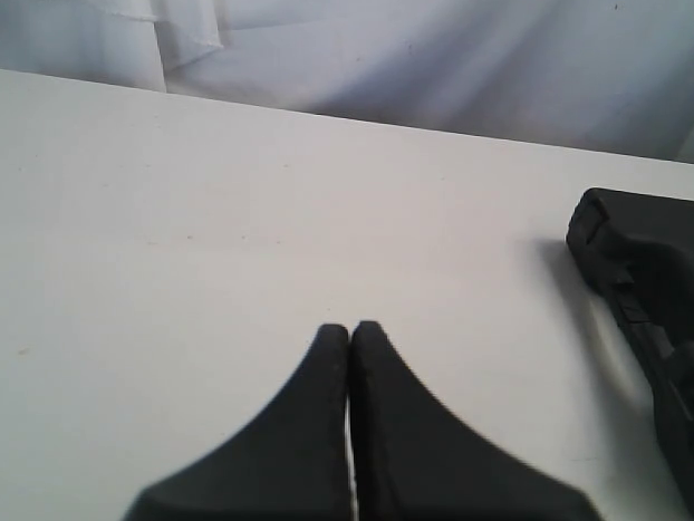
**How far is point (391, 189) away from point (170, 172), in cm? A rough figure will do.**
About 22 centimetres

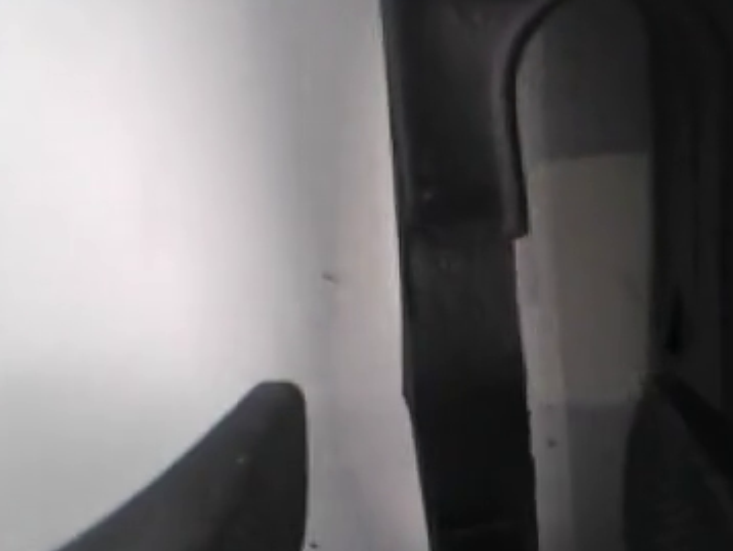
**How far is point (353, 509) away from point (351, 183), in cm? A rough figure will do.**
About 6 centimetres

